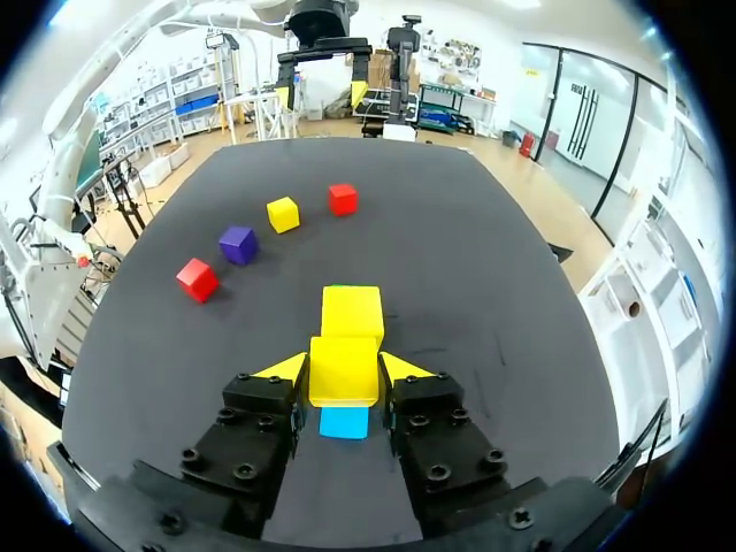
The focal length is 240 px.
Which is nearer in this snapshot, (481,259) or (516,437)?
(516,437)

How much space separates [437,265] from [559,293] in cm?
18.9

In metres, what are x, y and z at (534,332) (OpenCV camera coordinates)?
(0.198, 0.071, 0.203)

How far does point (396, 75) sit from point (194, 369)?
257.2 centimetres

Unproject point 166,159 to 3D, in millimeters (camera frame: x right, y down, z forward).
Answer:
(-2250, -1315, 2081)

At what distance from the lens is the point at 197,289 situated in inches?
8.12

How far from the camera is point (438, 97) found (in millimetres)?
3142

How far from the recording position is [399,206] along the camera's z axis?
0.342 metres

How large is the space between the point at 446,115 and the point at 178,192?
13.634 feet

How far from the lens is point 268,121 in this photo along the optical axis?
10.062 feet

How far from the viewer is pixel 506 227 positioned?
0.326m

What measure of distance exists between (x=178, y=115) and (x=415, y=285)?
5.079m

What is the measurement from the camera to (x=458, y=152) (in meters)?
0.530

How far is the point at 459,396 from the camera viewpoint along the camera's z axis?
65mm

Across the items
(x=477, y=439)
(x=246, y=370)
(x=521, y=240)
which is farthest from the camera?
(x=521, y=240)

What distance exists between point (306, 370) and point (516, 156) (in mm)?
4427

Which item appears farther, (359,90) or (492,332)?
(359,90)

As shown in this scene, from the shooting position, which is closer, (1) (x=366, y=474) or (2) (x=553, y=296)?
(1) (x=366, y=474)

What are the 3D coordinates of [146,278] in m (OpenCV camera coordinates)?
(-0.268, 0.015, 0.233)

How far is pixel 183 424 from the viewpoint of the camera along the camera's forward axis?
0.439ft

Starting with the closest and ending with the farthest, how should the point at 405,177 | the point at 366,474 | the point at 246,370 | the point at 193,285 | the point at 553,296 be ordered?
the point at 366,474
the point at 246,370
the point at 193,285
the point at 553,296
the point at 405,177

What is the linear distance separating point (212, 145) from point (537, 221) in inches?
161.76

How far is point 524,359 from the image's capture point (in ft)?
0.604
